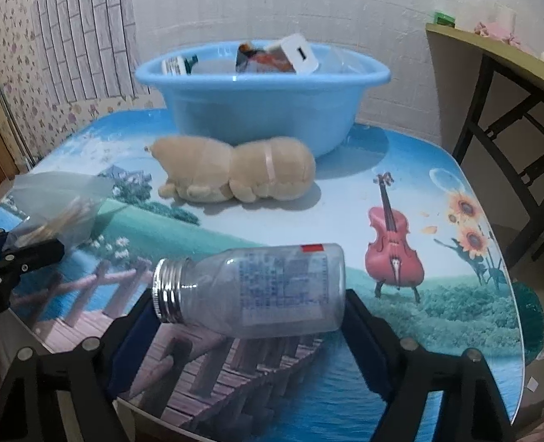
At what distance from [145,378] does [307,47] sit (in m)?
0.27

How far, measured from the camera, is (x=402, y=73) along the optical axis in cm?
58.5

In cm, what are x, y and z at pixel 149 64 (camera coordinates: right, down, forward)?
(-12.3, -16.4, 20.7)

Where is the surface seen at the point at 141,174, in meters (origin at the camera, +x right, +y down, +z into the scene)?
(-0.128, -0.047, 0.227)

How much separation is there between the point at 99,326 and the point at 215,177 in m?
0.12

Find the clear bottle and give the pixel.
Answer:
(253, 289)

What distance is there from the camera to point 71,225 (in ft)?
0.50

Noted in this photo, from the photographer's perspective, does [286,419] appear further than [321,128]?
No

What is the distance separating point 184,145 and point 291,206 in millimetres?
92

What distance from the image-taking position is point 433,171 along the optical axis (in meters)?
0.25

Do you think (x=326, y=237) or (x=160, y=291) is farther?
(x=326, y=237)

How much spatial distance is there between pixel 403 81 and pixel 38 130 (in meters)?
1.79

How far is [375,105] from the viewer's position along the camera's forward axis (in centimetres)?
68.3

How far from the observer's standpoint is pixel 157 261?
0.508ft

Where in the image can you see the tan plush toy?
[236, 174]

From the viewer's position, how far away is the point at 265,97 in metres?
0.15

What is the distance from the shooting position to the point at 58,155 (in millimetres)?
277

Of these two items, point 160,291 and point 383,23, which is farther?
point 383,23

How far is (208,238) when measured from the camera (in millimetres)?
171
